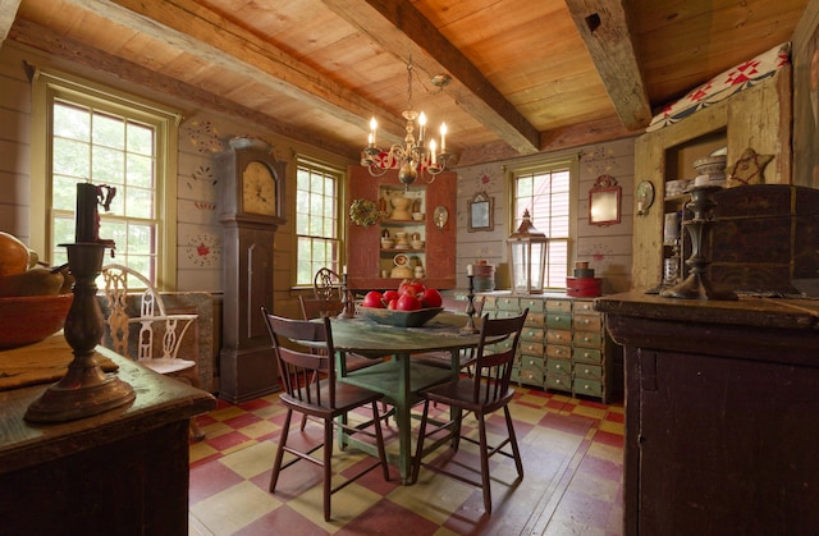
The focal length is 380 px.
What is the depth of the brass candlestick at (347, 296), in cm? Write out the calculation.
Edges: (347, 273), (342, 318)
True span ≈ 34.8 cm
Apparent span = √((347 - 342)² + (318 - 273)²) = 45 px
Distance = focal length · true span / apparent span = 380 · 34.8 / 45 = 293.9 cm
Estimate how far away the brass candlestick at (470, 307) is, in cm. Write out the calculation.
Edges: (472, 274), (467, 333)
True span ≈ 36.9 cm
Apparent span = √((472 - 467)² + (333 - 274)²) = 59 px
Distance = focal length · true span / apparent span = 380 · 36.9 / 59 = 237.7 cm
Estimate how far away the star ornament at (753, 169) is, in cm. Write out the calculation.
Edges: (729, 184), (774, 156)
True span ≈ 32.9 cm
Apparent span = √((774 - 729)² + (184 - 156)²) = 53 px
Distance = focal length · true span / apparent span = 380 · 32.9 / 53 = 235.9 cm
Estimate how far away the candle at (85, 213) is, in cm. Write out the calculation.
Edges: (87, 182), (87, 242)
True span ≈ 9.7 cm
Apparent span = 242 - 182 = 60 px
Distance = focal length · true span / apparent span = 380 · 9.7 / 60 = 61.4 cm
